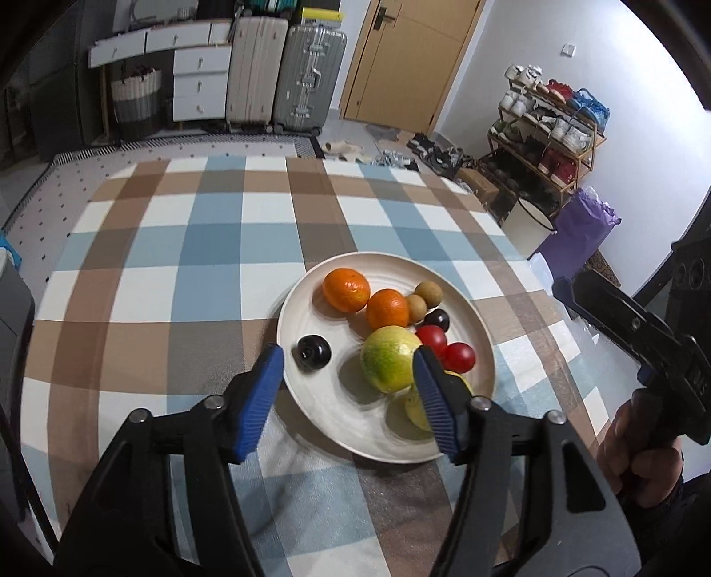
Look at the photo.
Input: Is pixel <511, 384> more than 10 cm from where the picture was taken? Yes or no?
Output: Yes.
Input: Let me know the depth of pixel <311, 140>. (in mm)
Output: 1700 mm.
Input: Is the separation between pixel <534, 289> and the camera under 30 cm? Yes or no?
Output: No.
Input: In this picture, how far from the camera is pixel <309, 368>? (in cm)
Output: 23.0 cm.
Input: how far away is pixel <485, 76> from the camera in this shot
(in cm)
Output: 189.8 cm.
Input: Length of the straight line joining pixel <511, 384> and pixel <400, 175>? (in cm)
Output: 46.1 cm.
